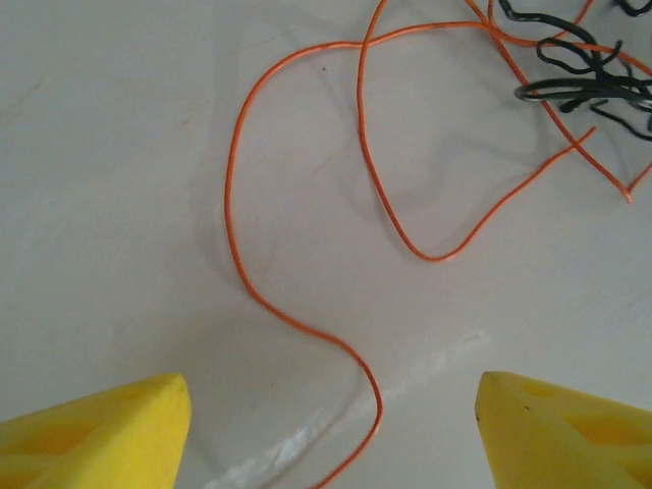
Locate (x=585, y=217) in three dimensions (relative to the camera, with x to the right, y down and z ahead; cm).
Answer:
(11.2, -1.1, 17.2)

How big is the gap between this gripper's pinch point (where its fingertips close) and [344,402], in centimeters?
5.2

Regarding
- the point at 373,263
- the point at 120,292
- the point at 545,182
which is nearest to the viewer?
the point at 120,292

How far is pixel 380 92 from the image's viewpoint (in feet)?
0.49

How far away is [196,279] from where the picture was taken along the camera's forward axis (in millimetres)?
129

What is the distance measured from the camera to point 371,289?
145 millimetres

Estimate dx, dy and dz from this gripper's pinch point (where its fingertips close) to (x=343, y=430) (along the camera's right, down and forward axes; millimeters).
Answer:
(4, 31, 47)

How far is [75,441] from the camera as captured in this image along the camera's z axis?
0.07 meters

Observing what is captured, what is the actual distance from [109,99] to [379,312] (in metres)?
0.11

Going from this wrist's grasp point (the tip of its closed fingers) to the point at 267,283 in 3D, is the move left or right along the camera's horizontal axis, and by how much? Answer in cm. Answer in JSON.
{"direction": "left", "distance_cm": 2.1}

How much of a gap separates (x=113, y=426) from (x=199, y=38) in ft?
0.39

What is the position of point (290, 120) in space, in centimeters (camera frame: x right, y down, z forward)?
(-1.2, -4.3, 13.9)

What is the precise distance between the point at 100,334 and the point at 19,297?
2.4 cm

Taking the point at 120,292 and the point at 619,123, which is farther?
the point at 619,123

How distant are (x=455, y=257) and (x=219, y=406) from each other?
100 mm

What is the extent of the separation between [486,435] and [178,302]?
0.10 m

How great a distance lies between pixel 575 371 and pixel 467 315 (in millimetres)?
59

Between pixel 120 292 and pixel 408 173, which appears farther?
pixel 408 173

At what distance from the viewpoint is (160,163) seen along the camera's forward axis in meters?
0.13

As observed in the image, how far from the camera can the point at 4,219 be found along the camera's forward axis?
115 mm

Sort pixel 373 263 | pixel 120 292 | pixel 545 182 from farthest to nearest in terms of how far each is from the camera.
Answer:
1. pixel 545 182
2. pixel 373 263
3. pixel 120 292

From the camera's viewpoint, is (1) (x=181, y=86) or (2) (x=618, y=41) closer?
(1) (x=181, y=86)

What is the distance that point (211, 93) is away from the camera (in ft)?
0.43

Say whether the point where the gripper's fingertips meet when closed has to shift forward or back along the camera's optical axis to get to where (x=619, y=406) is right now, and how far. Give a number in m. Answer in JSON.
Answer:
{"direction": "back", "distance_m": 0.022}

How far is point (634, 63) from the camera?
17.9 centimetres

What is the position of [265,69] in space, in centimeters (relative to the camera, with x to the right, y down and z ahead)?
(-2.1, -6.0, 13.7)

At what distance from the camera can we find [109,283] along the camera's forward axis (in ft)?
0.40
